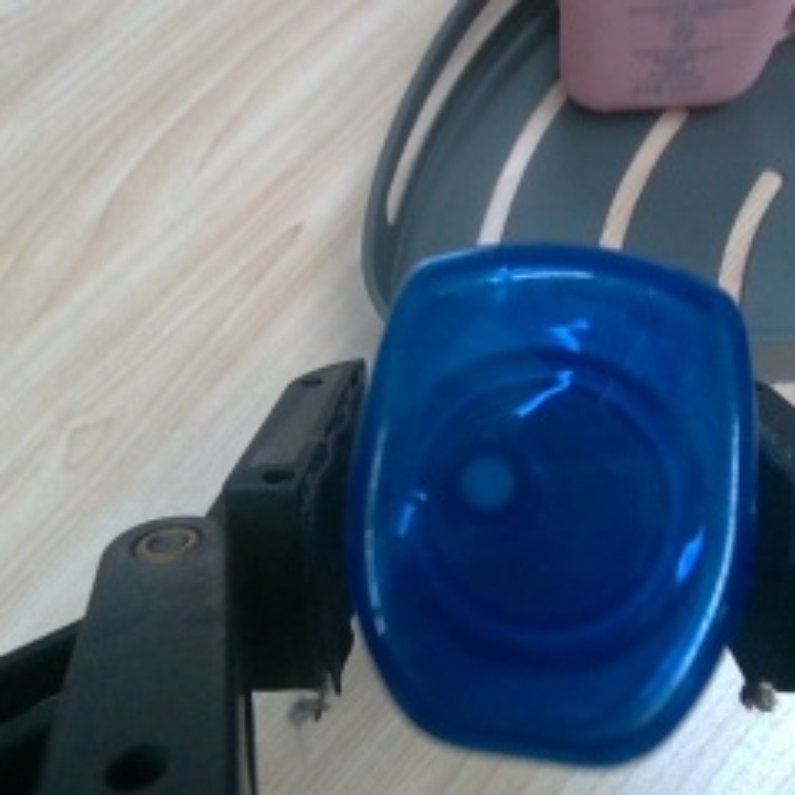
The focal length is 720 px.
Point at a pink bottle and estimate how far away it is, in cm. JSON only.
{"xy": [654, 54], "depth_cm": 22.0}
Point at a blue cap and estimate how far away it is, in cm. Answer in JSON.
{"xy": [551, 528], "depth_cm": 8.2}
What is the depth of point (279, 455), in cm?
8.3
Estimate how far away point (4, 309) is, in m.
0.254
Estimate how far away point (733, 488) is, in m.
0.081
